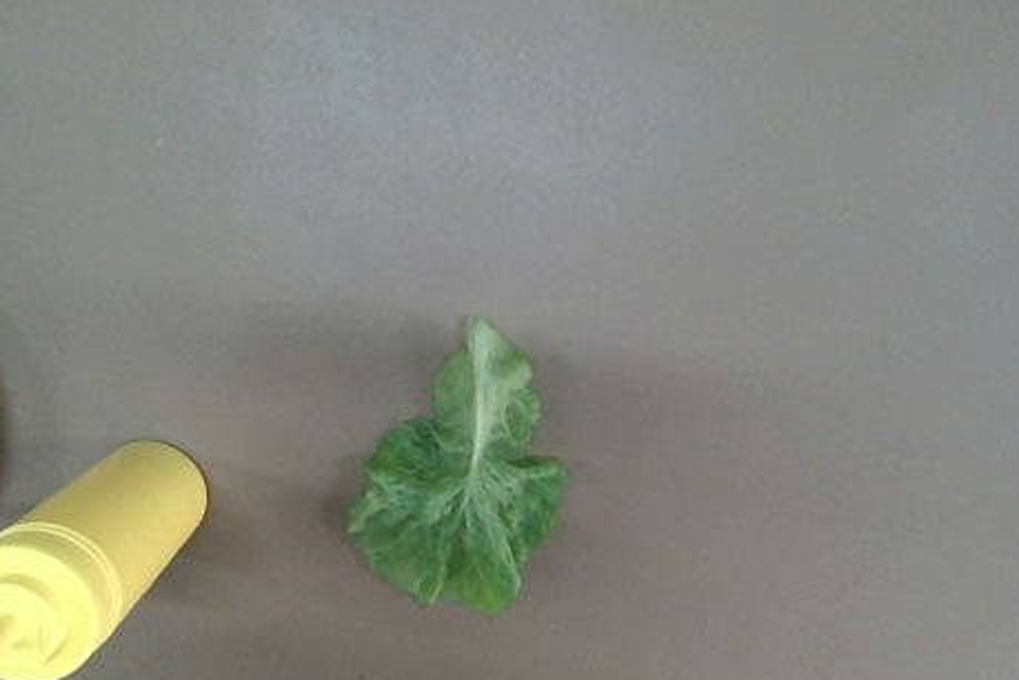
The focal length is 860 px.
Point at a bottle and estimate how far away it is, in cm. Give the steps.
Position in the image: (61, 576)
Edges: (26, 514), (125, 613)
Apparent span = √((125 - 26)² + (613 - 514)²) = 140 px
True span ≈ 6.0 cm
Distance from the camera = focal length · true span / apparent span = 860 · 6.0 / 140 = 36.9 cm
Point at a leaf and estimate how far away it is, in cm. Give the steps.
Position in the image: (456, 505)
Edges: (401, 587), (534, 392)
Apparent span = √((534 - 401)² + (587 - 392)²) = 236 px
True span ≈ 14.0 cm
Distance from the camera = focal length · true span / apparent span = 860 · 14.0 / 236 = 51.0 cm
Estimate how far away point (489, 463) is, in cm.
48.2
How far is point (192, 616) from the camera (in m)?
0.52
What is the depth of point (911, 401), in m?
0.49
